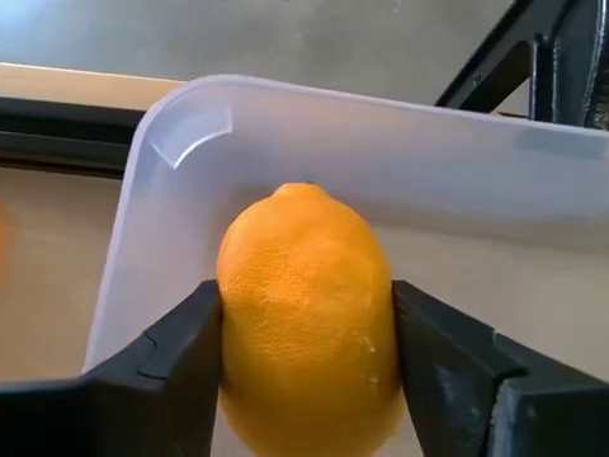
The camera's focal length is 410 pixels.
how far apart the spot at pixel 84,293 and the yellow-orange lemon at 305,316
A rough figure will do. 91 mm
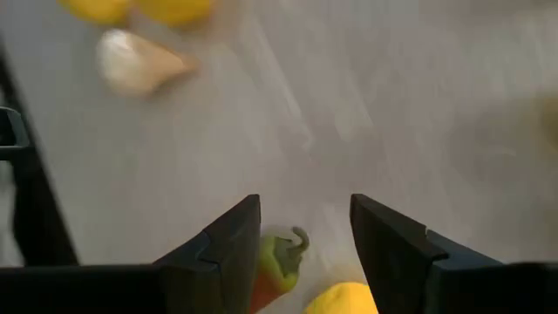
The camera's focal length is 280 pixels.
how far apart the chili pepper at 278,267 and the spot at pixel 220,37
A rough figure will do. 176 mm
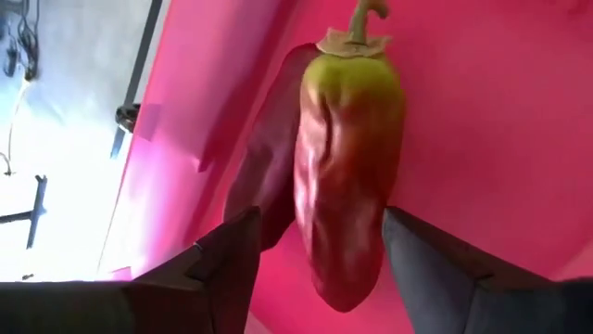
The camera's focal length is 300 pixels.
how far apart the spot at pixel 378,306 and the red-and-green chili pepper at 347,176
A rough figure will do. 85 mm
